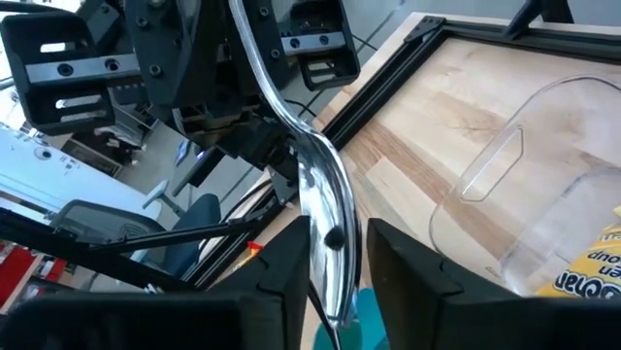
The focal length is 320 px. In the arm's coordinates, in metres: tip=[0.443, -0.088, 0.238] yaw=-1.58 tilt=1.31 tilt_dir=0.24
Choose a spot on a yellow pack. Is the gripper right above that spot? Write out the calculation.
Yellow pack: pixel (589, 280)
Where the gripper would land: below the image
Error right in the image: about 0.057 m
Error up in the image: about 0.036 m
Image right, in the arm's axes = (cos(yaw), sin(yaw)) = (cos(-1.58), sin(-1.58)) = (-0.009, -1.000)
Image up, in the arm's axes = (-sin(yaw), cos(yaw)) = (1.000, -0.009)
Move = error right * image right + error up * image up = 0.057 * (-0.009, -1.000) + 0.036 * (1.000, -0.009) = (0.035, -0.057) m
Goal = tip + move = (0.443, -0.088) + (0.035, -0.057) = (0.478, -0.145) m
Distance to move = sqrt(0.035^2 + (-0.057)^2) = 0.067 m
Lined up (within 0.02 m)? 0.067 >= 0.02, so no
